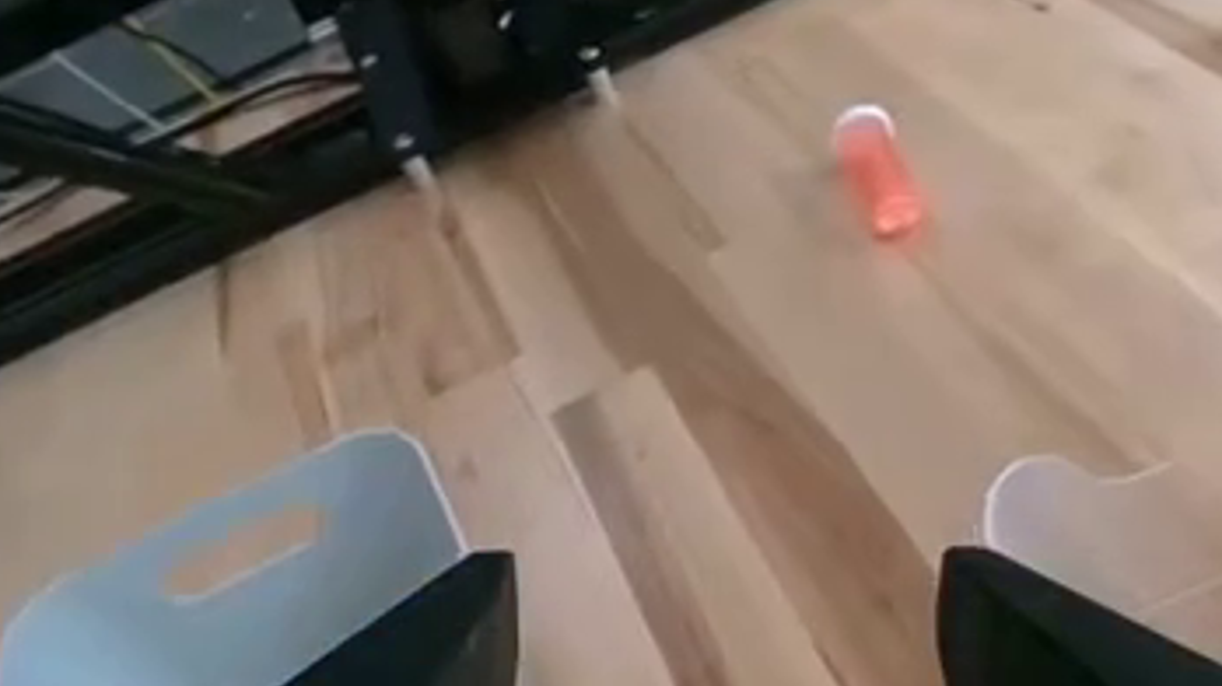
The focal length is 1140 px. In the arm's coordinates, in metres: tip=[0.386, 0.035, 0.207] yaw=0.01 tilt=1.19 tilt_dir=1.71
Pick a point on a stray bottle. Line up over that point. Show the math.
Stray bottle: pixel (880, 169)
Going straight down, the gripper lands: below the picture
Offset right in the picture ≈ 0.031 m
Offset up in the picture ≈ 0.335 m
Picture right, in the arm's axes = (cos(yaw), sin(yaw)) = (cos(0.01), sin(0.01)) = (1.000, 0.010)
Picture up, in the arm's axes = (-sin(yaw), cos(yaw)) = (-0.010, 1.000)
Move = offset right * picture right + offset up * picture up = 0.031 * (1.000, 0.010) + 0.335 * (-0.010, 1.000) = (0.028, 0.335) m
Target = tip + move = (0.386, 0.035) + (0.028, 0.335) = (0.414, 0.370) m
Length of the move = sqrt(0.028^2 + 0.335^2) = 0.336 m
Lined up already (within 0.02 m)? 0.336 >= 0.02, so no
